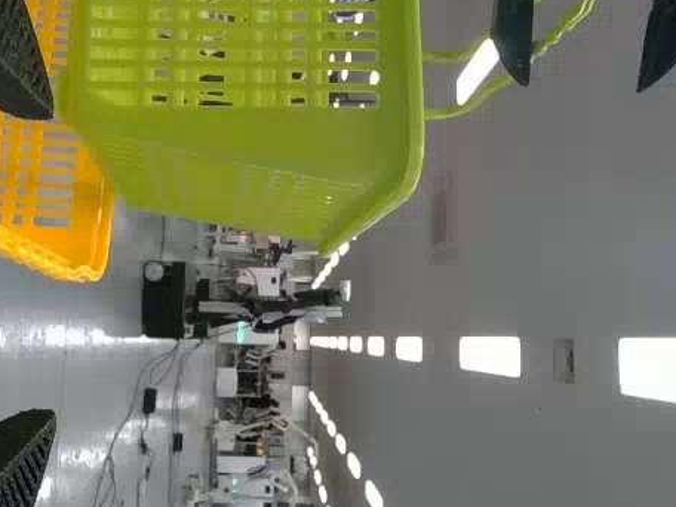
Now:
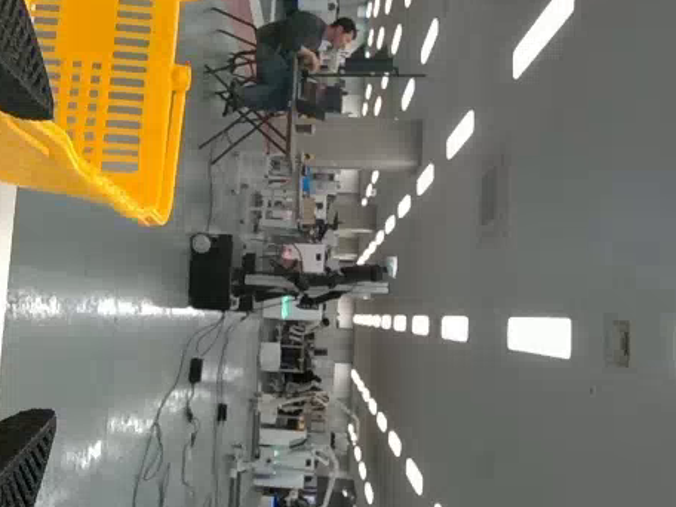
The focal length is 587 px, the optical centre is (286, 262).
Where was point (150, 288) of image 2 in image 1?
[102, 318]
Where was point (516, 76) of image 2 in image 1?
[461, 102]
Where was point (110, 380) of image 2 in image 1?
[59, 415]
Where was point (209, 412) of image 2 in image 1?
[164, 443]
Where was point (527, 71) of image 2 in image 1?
[471, 98]
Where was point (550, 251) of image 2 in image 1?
[498, 272]
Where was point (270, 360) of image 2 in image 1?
[227, 386]
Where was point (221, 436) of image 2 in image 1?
[177, 467]
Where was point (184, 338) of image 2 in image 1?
[137, 368]
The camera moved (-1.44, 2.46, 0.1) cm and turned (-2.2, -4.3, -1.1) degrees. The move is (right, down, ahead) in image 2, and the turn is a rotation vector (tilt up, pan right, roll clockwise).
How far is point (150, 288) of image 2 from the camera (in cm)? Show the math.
Match in image 1: (102, 318)
Lens distortion: small
Without the rotation = (102, 318) rotated by (2.2, 4.3, 1.1) degrees = (149, 291)
Disparity in y = 291 - 288 = 3 px, too small to triangulate
Depth ≈ 355.6 cm
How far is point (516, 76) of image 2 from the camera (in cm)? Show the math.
Match in image 1: (461, 102)
Lens distortion: small
Without the rotation = (461, 102) rotated by (2.2, 4.3, 1.1) degrees = (516, 77)
Disparity in y = 77 - 76 = 1 px, too small to triangulate
Depth ≈ 513.6 cm
